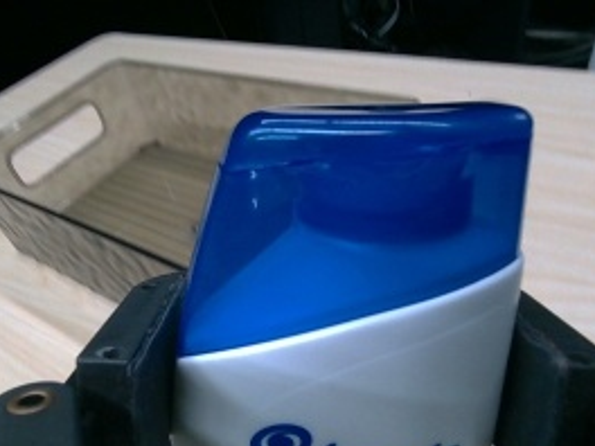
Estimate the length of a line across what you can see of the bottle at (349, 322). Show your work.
Actual size ≈ 5.1 cm
Edges: (184, 310), (509, 335)
Apparent size = sqrt((509 - 184)^2 + (335 - 310)^2) = 326 px
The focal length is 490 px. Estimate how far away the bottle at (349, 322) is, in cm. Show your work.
Depth = focal length * actual size / apparent size = 490 * 5.1 / 326 = 7.7 cm
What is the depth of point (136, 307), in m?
0.084
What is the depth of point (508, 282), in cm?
7.2
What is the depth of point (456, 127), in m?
0.067
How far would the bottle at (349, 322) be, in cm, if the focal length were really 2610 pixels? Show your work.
Depth = focal length * actual size / apparent size = 2610 * 5.1 / 326 = 40.8 cm
